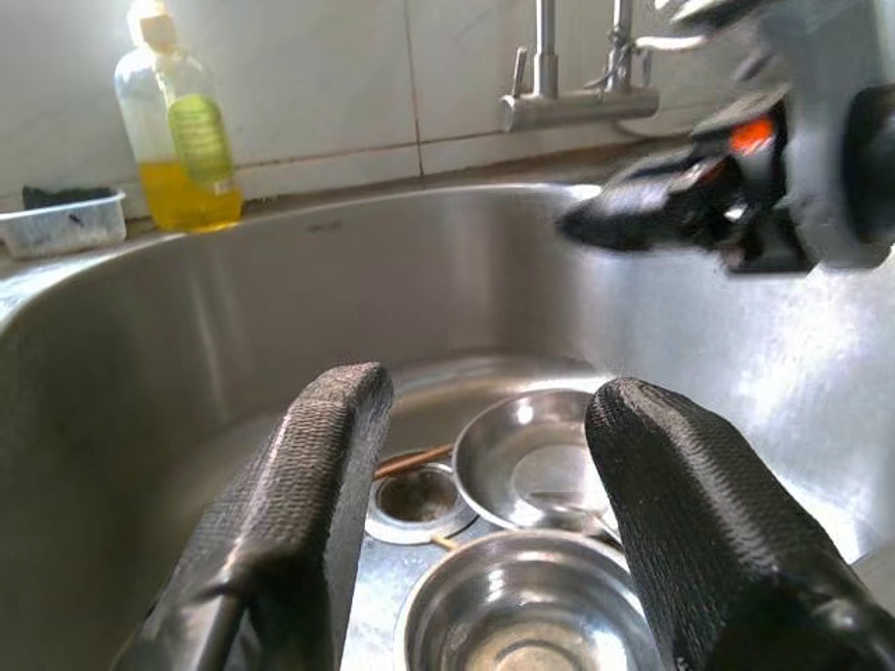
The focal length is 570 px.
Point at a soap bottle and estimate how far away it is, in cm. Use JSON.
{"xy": [162, 87], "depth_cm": 41.7}
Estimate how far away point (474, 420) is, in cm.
48.3
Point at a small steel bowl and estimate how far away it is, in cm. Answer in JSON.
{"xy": [536, 600], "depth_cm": 32.6}
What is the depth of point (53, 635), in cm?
22.7
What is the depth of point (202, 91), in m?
0.43
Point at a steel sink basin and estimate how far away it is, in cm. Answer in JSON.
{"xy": [154, 357], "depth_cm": 41.6}
